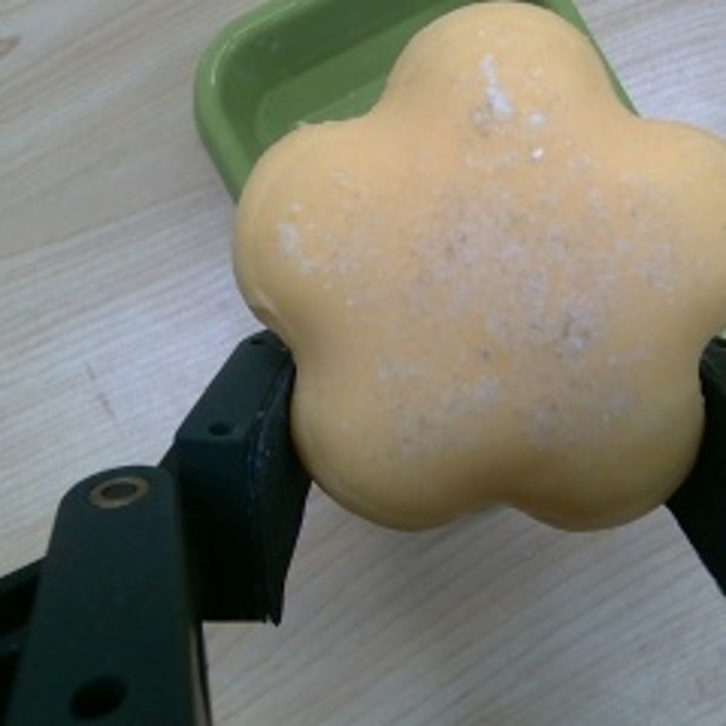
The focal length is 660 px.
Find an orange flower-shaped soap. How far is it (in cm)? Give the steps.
Pixel: (500, 237)
Endpoints: (289, 136), (694, 448)
Apparent size = sqrt((694 - 289)**2 + (448 - 136)**2) = 511 px
True size ~ 6.3 cm
Depth = focal length * true size / apparent size = 660 * 6.3 / 511 = 8.1 cm
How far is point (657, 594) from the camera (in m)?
0.18
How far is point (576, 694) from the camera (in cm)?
17.6
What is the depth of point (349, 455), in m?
0.08
